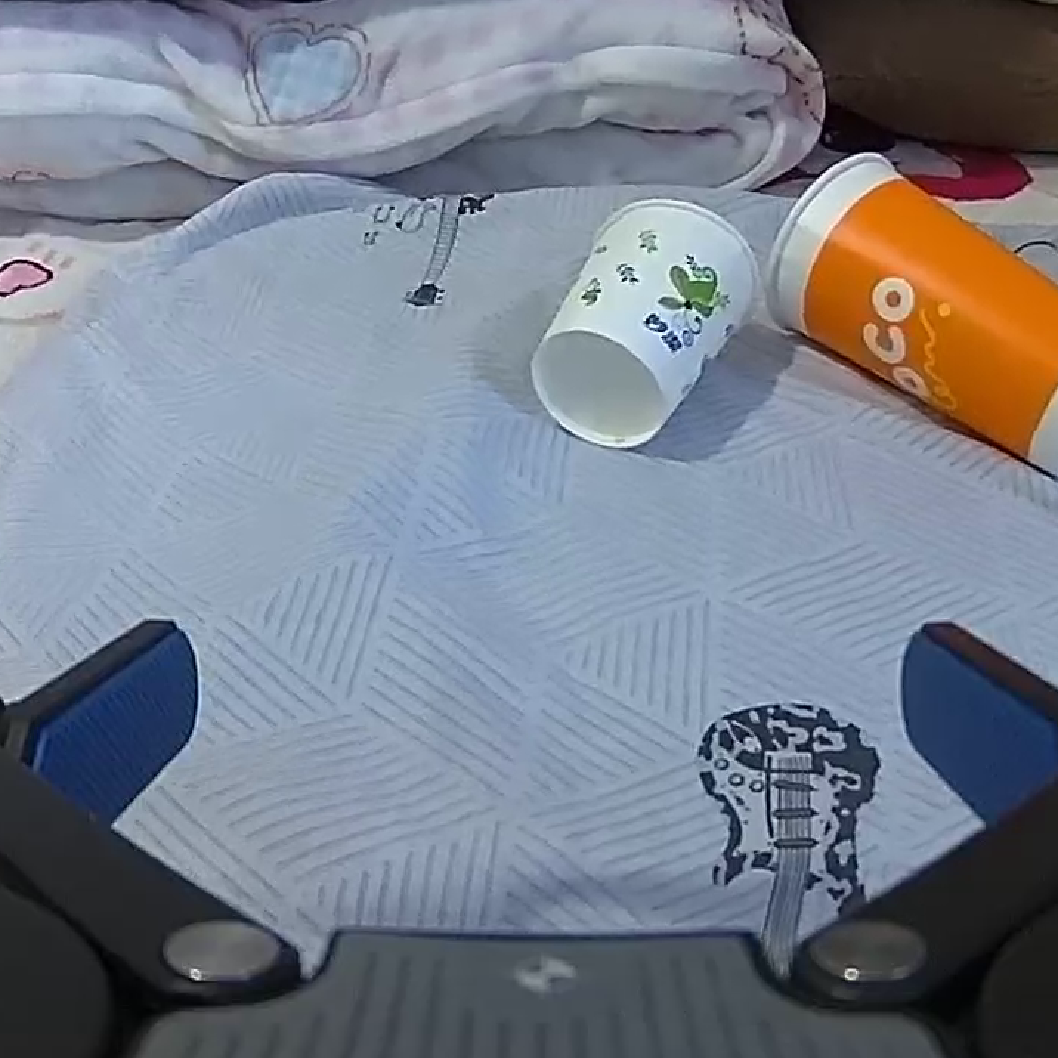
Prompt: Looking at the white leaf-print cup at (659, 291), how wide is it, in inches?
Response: About 2.2 in.

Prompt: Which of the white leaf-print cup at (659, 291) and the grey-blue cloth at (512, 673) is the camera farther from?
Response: Probably the white leaf-print cup.

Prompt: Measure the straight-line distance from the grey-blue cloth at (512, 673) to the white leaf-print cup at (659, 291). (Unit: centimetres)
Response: Best guess: 14.8 cm.

